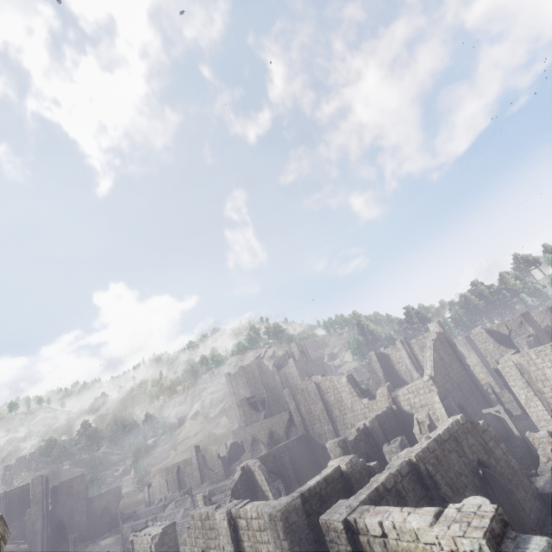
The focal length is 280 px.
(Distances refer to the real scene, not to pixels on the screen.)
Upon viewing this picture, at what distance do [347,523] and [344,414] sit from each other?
25793 mm

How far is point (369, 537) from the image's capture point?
862 centimetres

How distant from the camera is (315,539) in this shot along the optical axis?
12.2m

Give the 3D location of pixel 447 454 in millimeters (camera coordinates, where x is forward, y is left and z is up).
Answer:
(13664, -8476, -8818)

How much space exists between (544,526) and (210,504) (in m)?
25.0

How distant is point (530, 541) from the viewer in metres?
6.04

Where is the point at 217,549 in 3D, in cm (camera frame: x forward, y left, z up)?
(1600, 338, -1588)

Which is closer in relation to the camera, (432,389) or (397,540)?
(397,540)

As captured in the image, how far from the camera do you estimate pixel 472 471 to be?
13.9 meters

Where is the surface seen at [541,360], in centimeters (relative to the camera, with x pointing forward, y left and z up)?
(2228, -2141, -679)

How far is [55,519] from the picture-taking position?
49688 mm

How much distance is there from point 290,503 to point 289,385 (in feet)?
177

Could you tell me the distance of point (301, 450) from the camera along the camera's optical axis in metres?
35.5

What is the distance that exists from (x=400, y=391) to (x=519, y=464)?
31.8ft

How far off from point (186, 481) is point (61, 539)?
28.3 m

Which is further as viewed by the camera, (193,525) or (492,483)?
(193,525)

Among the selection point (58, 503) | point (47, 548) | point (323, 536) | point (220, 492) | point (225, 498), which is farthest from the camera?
point (58, 503)

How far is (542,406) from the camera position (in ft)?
72.1

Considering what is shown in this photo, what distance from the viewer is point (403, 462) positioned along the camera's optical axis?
12.0 meters

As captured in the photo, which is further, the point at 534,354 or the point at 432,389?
the point at 432,389

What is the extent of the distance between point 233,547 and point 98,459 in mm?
87567

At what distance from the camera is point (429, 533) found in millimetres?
7137

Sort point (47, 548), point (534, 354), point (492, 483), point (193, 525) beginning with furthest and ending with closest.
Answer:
point (47, 548)
point (534, 354)
point (193, 525)
point (492, 483)
